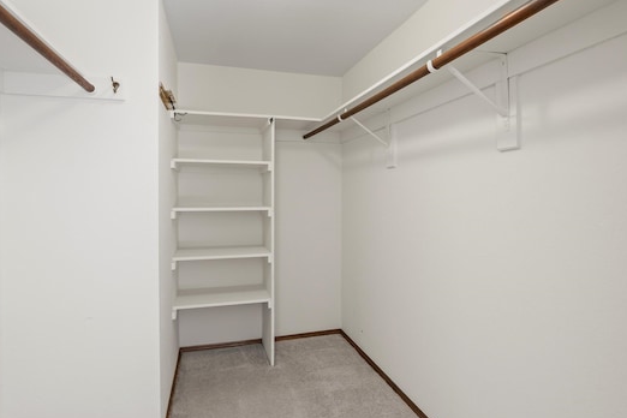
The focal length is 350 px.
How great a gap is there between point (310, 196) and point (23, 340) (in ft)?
7.55

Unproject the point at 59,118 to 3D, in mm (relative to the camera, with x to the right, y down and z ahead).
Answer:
(-1292, -462, 1776)

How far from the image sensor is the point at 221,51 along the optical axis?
2760 mm

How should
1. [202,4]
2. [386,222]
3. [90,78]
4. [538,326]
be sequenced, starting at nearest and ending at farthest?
[538,326], [90,78], [202,4], [386,222]

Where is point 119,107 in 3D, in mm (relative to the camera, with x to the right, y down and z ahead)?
(-1030, -539, 1853)

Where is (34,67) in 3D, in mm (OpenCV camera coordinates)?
(-1314, -665, 1644)

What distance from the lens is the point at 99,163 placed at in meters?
1.83

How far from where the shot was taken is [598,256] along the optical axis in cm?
116

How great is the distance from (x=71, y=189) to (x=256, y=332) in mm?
2063

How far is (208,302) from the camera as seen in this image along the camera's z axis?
8.90 feet

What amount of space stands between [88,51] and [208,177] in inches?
55.5

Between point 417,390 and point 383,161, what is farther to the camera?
point 383,161

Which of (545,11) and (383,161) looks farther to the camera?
(383,161)

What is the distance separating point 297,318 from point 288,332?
0.15 metres

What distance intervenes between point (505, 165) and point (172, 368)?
2468 millimetres

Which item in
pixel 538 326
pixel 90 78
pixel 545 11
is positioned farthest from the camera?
pixel 90 78

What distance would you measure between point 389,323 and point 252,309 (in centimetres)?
133

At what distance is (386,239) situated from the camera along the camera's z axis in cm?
259

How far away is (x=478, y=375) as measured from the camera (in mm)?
1702

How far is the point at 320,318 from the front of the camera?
3.45 m

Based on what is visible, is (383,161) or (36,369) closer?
(36,369)

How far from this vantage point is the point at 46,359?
5.85 ft

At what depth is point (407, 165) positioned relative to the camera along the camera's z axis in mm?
2312
